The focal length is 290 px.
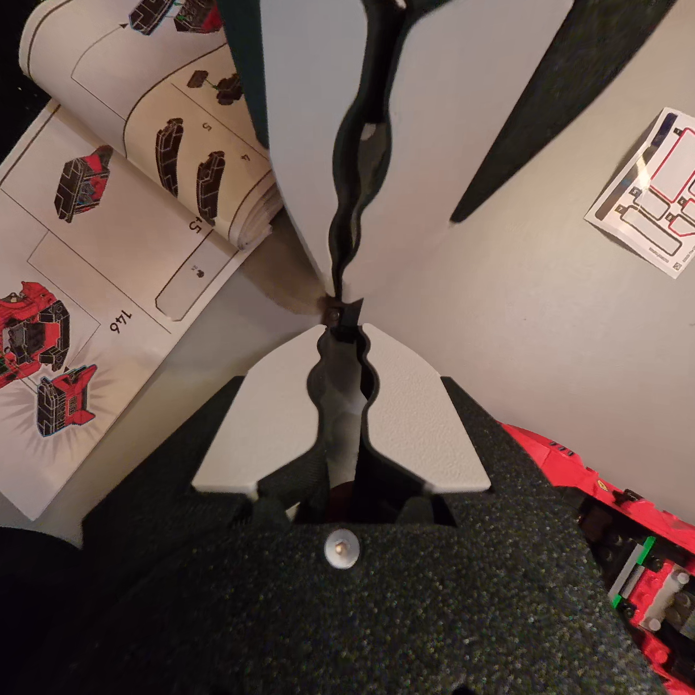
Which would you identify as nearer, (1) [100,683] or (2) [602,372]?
(1) [100,683]

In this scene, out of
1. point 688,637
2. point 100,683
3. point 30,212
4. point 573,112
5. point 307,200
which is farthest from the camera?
point 30,212

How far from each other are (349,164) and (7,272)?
7.36 inches

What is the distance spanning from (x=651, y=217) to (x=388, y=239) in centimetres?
14.6

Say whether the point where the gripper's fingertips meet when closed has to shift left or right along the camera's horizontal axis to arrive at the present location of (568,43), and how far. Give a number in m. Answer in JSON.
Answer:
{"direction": "right", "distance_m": 0.041}

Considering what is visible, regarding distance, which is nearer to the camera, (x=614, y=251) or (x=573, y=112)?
(x=573, y=112)

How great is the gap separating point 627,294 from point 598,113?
3.50 inches

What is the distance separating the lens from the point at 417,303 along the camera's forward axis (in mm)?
146

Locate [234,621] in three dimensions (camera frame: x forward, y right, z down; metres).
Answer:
(0.042, -0.016, 0.039)

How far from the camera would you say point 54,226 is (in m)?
0.15

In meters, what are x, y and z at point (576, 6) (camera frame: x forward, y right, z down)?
(0.049, 0.039, -0.058)

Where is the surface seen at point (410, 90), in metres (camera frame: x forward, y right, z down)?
(0.064, 0.014, -0.057)

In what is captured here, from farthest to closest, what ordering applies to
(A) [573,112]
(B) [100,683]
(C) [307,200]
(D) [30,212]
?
1. (D) [30,212]
2. (C) [307,200]
3. (A) [573,112]
4. (B) [100,683]

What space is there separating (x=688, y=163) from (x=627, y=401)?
117 mm

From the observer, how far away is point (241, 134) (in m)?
0.12

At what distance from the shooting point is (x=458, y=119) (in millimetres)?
65

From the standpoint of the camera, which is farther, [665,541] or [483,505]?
[665,541]

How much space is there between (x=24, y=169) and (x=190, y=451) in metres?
0.19

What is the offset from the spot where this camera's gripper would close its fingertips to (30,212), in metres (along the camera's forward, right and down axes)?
(0.004, -0.159, -0.060)

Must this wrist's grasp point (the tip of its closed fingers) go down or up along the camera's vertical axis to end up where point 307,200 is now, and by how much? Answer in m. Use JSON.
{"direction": "up", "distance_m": 0.038}

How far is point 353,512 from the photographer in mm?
146

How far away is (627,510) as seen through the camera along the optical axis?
0.11m

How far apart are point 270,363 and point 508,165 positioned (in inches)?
3.38

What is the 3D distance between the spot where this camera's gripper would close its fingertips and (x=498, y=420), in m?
0.09

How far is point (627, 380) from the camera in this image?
0.468 ft

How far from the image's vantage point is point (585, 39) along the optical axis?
0.05 meters

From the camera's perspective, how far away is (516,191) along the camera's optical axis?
0.471 feet
